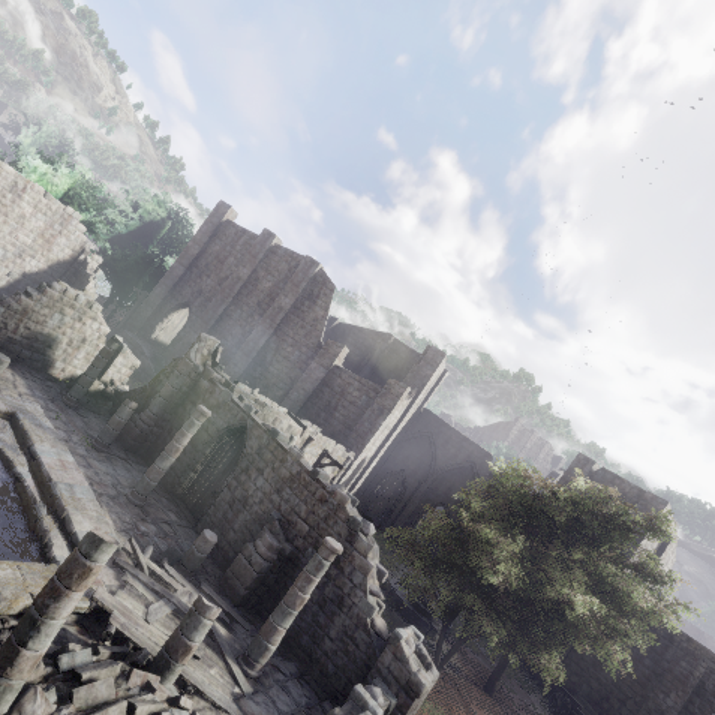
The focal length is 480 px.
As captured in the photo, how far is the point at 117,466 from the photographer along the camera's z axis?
711 inches

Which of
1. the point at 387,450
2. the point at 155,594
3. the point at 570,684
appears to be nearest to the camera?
the point at 155,594

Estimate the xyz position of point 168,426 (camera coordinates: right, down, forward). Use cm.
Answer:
(-833, 303, 2060)

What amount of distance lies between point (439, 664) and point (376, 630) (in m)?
8.30

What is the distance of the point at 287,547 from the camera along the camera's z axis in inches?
617

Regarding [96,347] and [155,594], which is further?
[96,347]

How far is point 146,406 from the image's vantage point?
71.1 feet

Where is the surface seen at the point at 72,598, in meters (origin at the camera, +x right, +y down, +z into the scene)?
(-4.32, 3.65, 7.06)

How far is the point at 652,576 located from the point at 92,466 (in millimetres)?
24107

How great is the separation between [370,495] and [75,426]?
81.6 ft

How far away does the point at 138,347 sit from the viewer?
32.7 metres

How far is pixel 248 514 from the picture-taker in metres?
17.2

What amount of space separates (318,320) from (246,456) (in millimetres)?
16096

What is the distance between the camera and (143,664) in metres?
10.0

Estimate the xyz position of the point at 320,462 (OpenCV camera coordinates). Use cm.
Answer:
(-194, 523, 2388)

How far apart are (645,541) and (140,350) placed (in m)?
35.0

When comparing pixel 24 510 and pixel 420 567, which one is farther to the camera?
pixel 420 567

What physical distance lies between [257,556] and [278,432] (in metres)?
4.51

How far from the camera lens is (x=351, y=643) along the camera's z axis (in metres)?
14.2

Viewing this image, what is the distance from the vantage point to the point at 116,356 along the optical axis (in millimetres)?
23733

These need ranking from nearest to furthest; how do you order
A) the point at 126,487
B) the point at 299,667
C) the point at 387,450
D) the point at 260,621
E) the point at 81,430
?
1. the point at 299,667
2. the point at 260,621
3. the point at 126,487
4. the point at 81,430
5. the point at 387,450

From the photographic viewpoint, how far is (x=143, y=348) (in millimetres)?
32617
